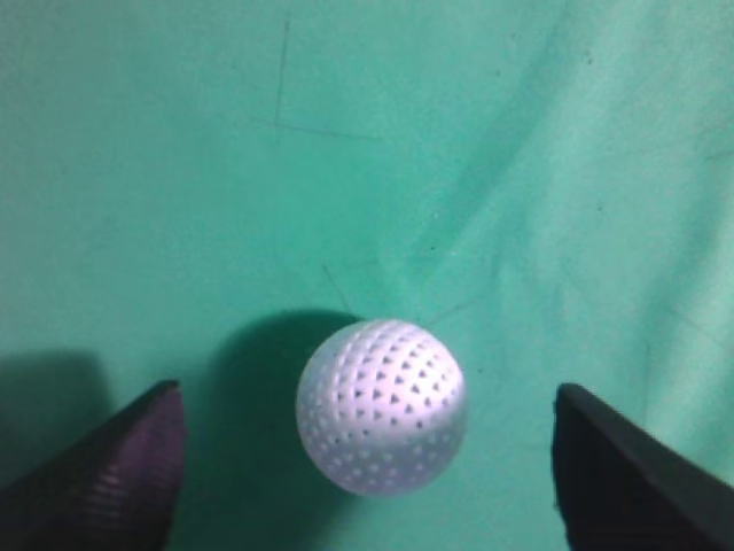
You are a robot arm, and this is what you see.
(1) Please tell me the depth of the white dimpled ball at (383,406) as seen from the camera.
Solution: 11.6 centimeters
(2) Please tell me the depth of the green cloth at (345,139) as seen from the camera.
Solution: 15.3 centimeters
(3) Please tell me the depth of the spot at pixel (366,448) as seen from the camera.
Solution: 11.6 centimeters
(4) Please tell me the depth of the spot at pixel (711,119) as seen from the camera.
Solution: 15.0 centimeters
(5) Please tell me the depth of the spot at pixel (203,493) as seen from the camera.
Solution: 16.0 centimeters
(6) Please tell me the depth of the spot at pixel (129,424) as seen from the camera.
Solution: 9.2 centimeters
